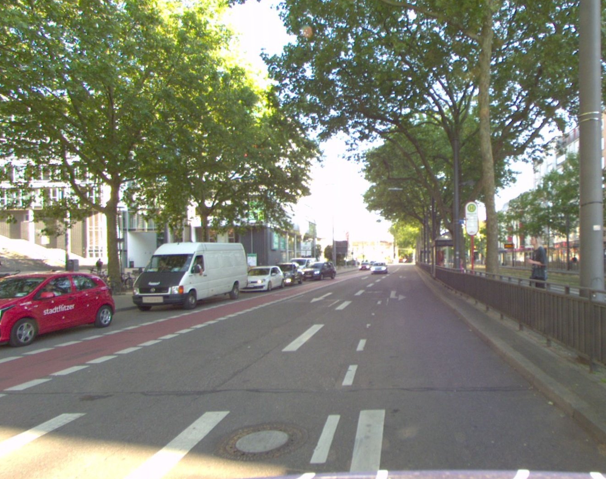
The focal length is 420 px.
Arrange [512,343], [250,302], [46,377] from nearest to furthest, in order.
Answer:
[512,343] < [46,377] < [250,302]

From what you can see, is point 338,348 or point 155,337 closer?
point 338,348

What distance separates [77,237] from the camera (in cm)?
6939

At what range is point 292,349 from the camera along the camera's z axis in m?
8.05

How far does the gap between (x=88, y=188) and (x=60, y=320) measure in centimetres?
1913

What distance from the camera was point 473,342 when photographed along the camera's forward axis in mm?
7514

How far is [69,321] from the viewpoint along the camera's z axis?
10719 millimetres

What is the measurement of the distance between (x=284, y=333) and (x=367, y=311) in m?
4.27

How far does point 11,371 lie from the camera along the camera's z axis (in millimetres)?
7909

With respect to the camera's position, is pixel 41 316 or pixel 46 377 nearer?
pixel 46 377

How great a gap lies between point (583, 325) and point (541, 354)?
152cm

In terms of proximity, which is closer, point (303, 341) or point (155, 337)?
point (303, 341)

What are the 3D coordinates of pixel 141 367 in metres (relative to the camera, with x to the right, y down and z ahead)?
(-2.63, 2.18, 7.61)

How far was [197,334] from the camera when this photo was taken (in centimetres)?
1073

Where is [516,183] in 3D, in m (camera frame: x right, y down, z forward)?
(21.86, -5.75, 39.35)

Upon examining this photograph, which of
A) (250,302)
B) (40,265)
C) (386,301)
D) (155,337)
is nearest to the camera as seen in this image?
(155,337)

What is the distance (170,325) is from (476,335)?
8563 millimetres

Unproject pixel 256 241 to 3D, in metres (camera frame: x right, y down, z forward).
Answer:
(-5.96, 0.35, 61.85)

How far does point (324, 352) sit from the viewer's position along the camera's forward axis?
766 cm

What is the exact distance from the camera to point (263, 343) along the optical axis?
8838mm

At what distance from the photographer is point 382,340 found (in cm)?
843

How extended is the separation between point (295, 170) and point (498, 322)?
25741 mm

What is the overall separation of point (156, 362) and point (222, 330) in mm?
3250
